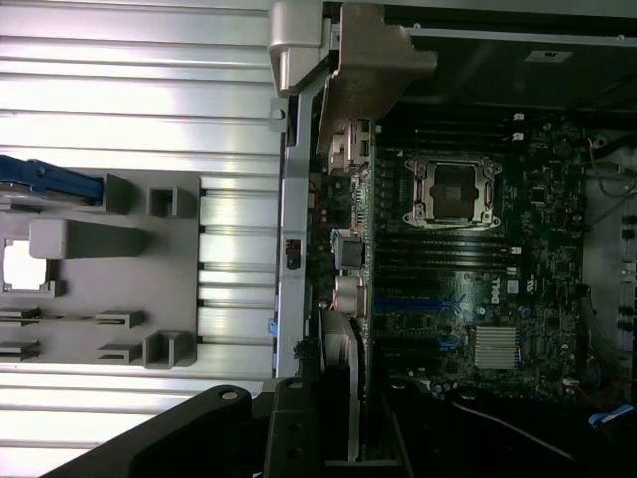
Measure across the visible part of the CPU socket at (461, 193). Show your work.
Real size ≈ 8.3 cm
Opposite edges: (414, 192), (493, 194)
Apparent size = √((493 - 414)² + (194 - 192)²) = 79 px
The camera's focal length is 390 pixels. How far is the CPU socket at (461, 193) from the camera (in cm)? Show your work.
Distance from the camera = focal length · real size / apparent size = 390 · 8.3 / 79 = 41.0 cm
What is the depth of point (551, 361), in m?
0.41
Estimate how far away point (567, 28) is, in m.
0.26
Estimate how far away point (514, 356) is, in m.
0.40
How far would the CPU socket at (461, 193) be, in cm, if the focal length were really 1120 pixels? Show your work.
Distance from the camera = focal length · real size / apparent size = 1120 · 8.3 / 79 = 117.7 cm
